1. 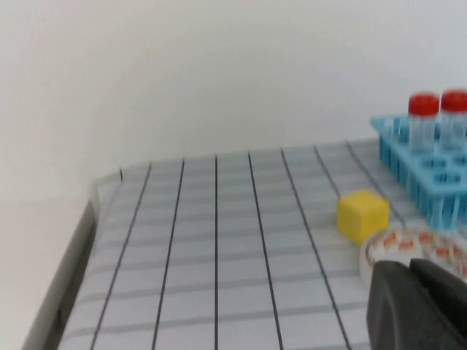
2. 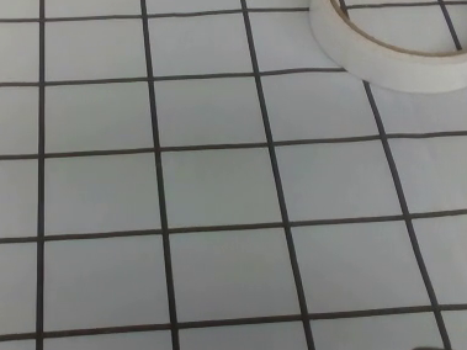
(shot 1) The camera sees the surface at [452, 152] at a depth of 48.0 centimetres.
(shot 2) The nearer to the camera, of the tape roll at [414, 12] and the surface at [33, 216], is the surface at [33, 216].
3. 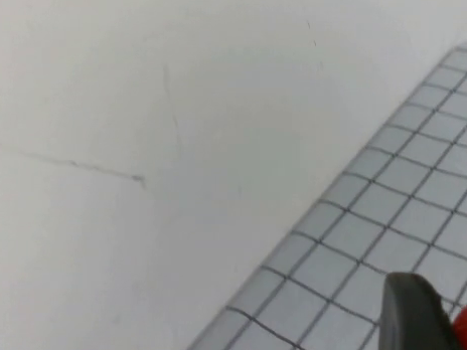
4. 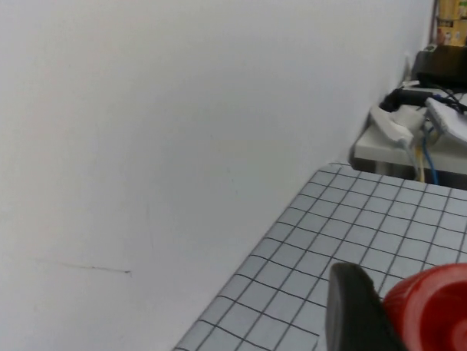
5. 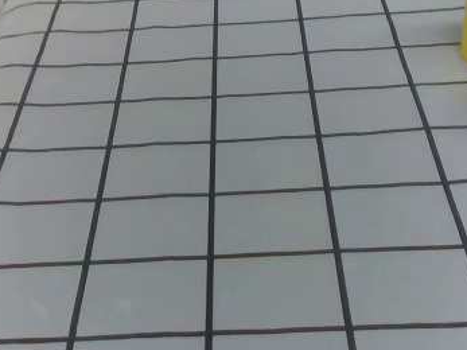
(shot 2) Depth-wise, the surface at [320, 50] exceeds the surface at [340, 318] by 8.2 centimetres.
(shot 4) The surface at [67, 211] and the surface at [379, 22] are 89.2 centimetres apart.
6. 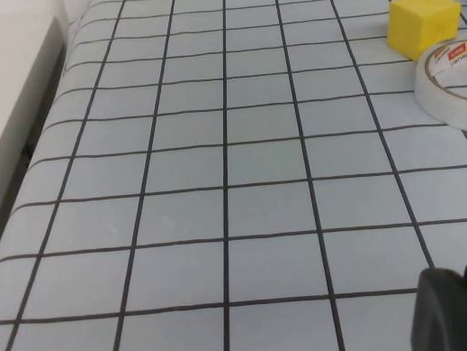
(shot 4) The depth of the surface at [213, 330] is 58.2 centimetres.
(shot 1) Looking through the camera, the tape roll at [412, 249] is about 43.2 centimetres away.
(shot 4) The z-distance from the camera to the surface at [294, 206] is 82.2 centimetres.
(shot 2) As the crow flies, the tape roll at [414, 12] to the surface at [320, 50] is 5.9 centimetres.
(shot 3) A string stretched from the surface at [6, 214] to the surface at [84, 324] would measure 9.5 centimetres.
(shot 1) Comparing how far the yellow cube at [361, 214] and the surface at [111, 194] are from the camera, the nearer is the yellow cube at [361, 214].
